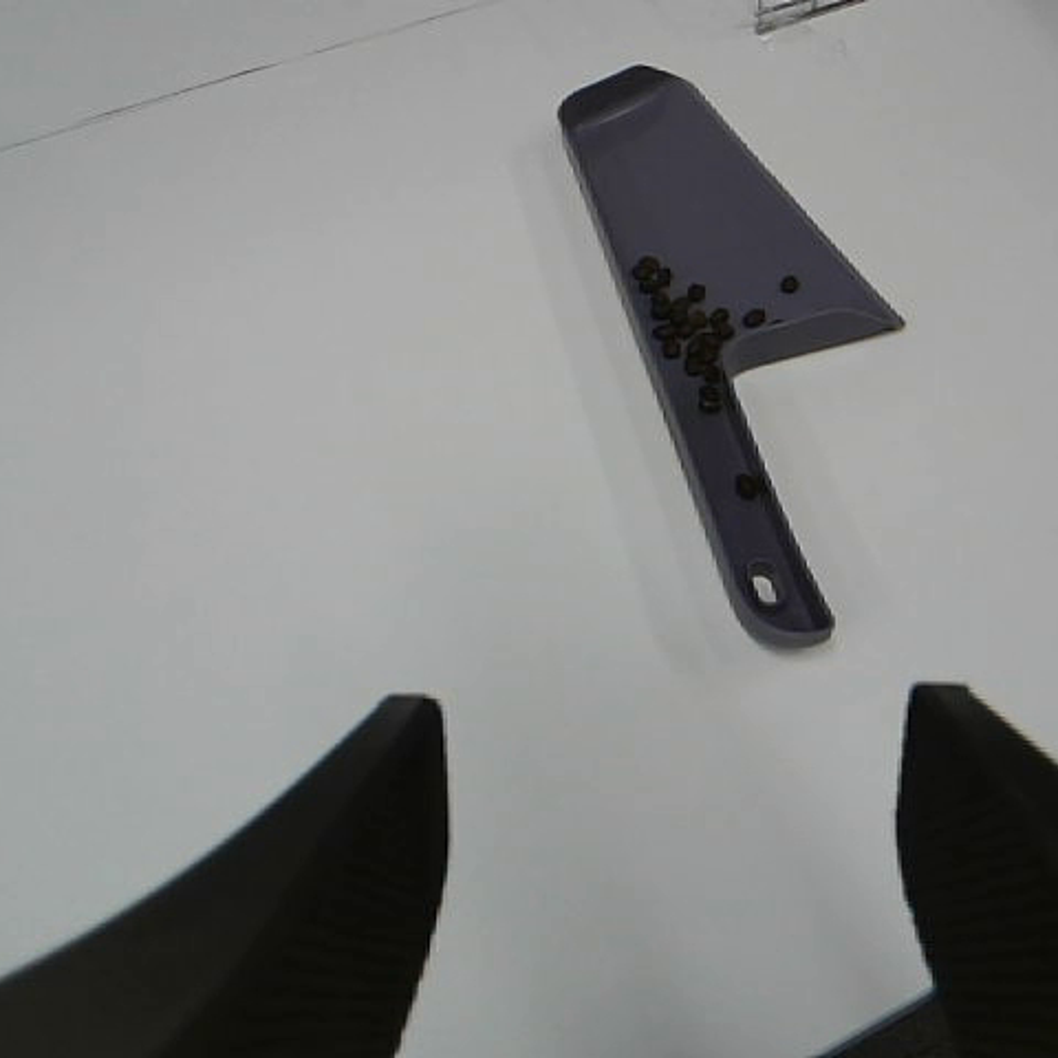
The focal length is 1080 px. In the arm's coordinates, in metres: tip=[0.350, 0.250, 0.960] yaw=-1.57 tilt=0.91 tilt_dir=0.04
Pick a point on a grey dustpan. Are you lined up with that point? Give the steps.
Grey dustpan: at (704, 186)
Where the gripper would land if it went straight down: (681, 1002)
Gap right in the picture: about 0.010 m
Gap up in the picture: about 0.359 m
Picture right, in the arm's axes = (cos(yaw), sin(yaw)) = (cos(-1.57), sin(-1.57)) = (0.001, -1.000)
Picture up, in the arm's axes = (-sin(yaw), cos(yaw)) = (1.000, 0.001)
Move = gap right * picture right + gap up * picture up = 0.010 * (0.001, -1.000) + 0.359 * (1.000, 0.001) = (0.359, -0.010) m
Goal = tip + move = (0.350, 0.250) + (0.359, -0.010) = (0.709, 0.240) m
Length of the move = sqrt(0.359^2 + (-0.010)^2) = 0.359 m
Lined up (within 0.02 m)? 0.359 >= 0.02, so no
